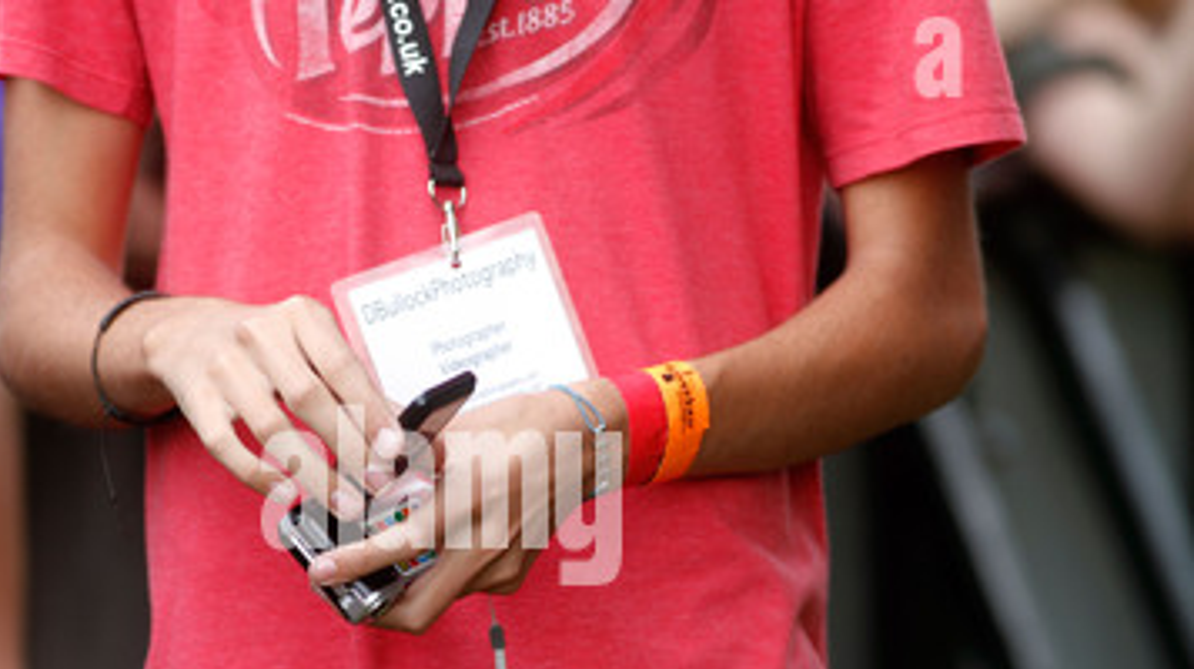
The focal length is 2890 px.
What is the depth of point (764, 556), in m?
1.586
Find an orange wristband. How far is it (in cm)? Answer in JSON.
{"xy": [680, 416], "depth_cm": 151.8}
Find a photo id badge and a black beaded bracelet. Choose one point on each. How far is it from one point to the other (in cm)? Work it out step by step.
Photo id badge: at (469, 316), depth: about 152.7 cm
Black beaded bracelet: at (95, 366), depth: about 157.6 cm
Gap across the image: about 20.5 cm
Depth gap = 157.6 - 152.7 = 4.9 cm
Distance = sqrt(gap across the image^2 + depth gap^2) = sqrt(20.5^2 + 4.9^2) = 21.1 cm
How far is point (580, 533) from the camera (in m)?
1.577
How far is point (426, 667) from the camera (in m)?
1.560
